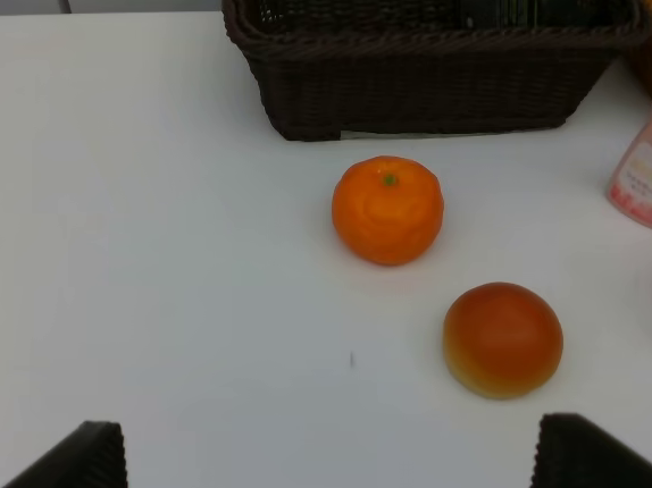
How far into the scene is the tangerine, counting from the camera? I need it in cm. Roughly 41.2 cm.
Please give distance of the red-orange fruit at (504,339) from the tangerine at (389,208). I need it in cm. Roughly 10.7 cm.
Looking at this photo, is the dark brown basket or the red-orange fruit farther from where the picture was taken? The dark brown basket.
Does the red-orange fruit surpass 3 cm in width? Yep.
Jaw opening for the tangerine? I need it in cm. Roughly 6.8 cm.
